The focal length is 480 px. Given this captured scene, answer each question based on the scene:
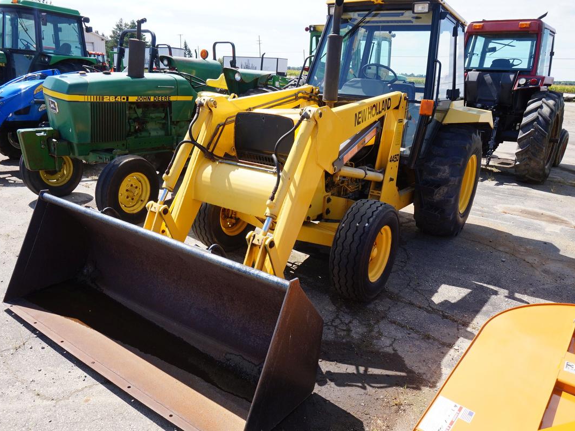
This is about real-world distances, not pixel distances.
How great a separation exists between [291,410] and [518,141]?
24.2ft

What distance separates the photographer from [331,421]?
2548 millimetres

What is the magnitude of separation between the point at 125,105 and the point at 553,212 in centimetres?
609

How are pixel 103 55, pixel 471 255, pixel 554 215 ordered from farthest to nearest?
pixel 103 55
pixel 554 215
pixel 471 255

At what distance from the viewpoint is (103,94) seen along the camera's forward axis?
5.86 m

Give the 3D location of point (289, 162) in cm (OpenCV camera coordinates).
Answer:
(1, -35, 318)

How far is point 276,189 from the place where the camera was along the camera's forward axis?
10.2 feet

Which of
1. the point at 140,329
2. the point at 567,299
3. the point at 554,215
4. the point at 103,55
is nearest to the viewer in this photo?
the point at 140,329

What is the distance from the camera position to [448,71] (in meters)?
4.90

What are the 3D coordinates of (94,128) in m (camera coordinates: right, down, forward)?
(-2.39, -1.08, 5.87)

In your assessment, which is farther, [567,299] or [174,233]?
[567,299]

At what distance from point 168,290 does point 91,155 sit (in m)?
3.44

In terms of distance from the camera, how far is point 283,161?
384 cm

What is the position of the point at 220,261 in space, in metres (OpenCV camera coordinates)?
(-0.36, 0.24, 2.55)

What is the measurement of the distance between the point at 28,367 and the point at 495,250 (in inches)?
177

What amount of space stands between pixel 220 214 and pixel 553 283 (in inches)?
124

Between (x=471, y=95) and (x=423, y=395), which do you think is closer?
(x=423, y=395)

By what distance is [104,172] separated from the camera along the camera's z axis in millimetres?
5049

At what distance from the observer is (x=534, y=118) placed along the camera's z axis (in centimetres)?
812

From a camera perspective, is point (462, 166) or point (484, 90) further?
point (484, 90)

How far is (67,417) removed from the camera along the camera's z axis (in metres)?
2.46

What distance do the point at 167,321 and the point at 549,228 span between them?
201 inches

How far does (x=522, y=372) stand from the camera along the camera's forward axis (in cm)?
224
